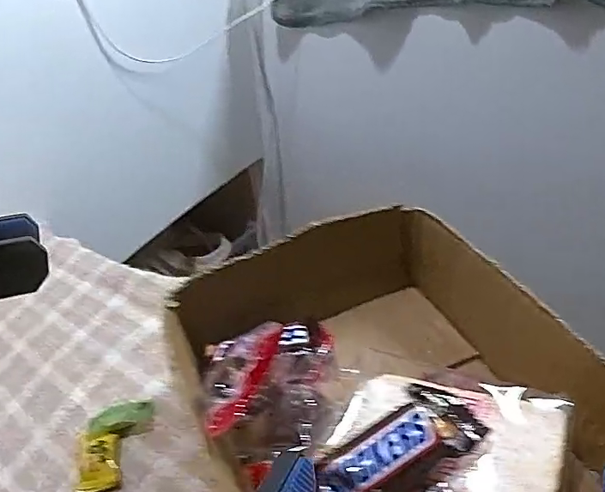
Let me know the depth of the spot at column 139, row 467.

10.8 in.

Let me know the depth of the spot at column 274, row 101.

32.0 in.

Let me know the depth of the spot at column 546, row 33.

20.4 in.

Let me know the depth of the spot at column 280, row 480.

3.9 in.

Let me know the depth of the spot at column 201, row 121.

29.6 in.

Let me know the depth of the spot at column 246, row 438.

8.7 in.

